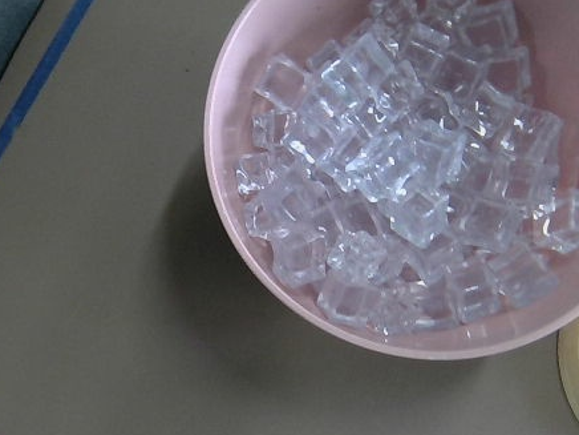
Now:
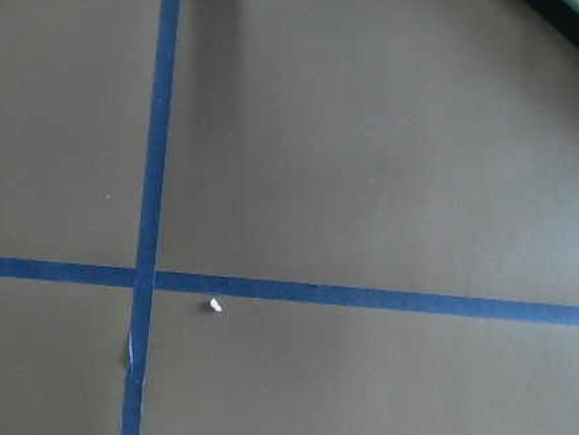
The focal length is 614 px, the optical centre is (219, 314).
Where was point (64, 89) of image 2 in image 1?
out of view
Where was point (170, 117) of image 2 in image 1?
out of view
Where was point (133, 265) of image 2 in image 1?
out of view
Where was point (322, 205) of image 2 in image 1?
out of view
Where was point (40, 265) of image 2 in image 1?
out of view
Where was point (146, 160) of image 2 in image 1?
out of view
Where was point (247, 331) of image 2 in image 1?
out of view
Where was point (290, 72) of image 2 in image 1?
out of view
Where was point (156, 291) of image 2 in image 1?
out of view
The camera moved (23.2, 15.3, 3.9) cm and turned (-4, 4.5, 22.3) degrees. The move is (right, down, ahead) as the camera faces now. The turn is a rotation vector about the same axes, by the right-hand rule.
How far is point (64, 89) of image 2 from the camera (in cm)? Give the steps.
In image 1: out of view, so can't triangulate
Depth by eye ~ 32.5 cm
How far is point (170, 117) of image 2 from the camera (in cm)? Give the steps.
In image 1: out of view, so can't triangulate
Depth by eye ~ 32.7 cm
